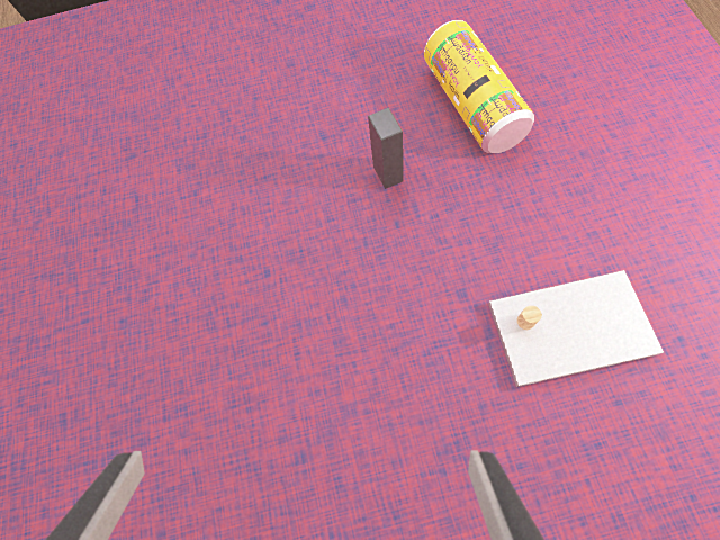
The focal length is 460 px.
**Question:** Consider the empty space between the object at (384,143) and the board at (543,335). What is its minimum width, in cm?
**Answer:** 14.4

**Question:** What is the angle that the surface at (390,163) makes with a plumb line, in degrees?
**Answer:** 0

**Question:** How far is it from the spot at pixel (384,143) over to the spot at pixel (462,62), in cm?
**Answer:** 12.9

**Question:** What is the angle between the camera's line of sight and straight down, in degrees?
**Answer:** 23

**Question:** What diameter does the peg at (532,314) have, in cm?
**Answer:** 1.5

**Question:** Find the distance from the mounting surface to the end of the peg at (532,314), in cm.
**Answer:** 2.0

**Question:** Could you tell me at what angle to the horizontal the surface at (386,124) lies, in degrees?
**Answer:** 0

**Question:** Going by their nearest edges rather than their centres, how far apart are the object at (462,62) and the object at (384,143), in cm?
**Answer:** 7.6

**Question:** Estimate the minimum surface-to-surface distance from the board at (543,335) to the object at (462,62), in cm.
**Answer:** 14.1

